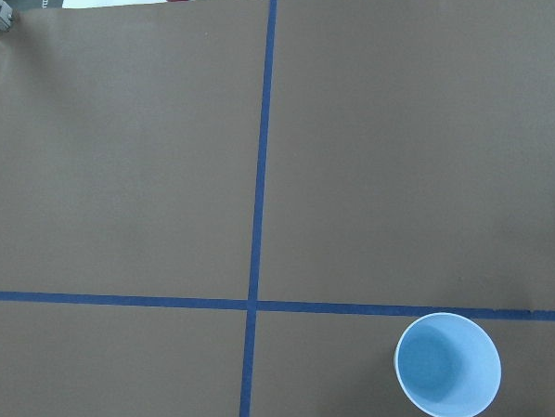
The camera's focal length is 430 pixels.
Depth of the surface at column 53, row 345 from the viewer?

457mm

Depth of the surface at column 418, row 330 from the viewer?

409mm

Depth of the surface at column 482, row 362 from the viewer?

351mm

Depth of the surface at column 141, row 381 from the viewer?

435mm

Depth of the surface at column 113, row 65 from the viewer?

565mm

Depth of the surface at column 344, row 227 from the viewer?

461mm

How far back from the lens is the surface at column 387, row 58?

520mm

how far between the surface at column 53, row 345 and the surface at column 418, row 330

378mm

